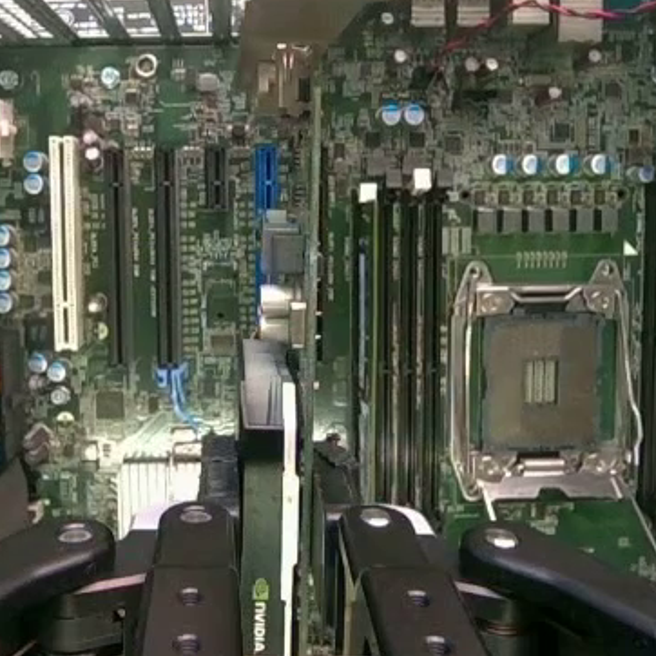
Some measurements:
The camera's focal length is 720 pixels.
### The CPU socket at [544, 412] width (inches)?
3.1 inches

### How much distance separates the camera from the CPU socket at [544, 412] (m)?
0.301 meters

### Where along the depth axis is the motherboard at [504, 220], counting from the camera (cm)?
29.4 centimeters

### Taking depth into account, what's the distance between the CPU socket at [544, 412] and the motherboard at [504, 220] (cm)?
8.4 centimeters

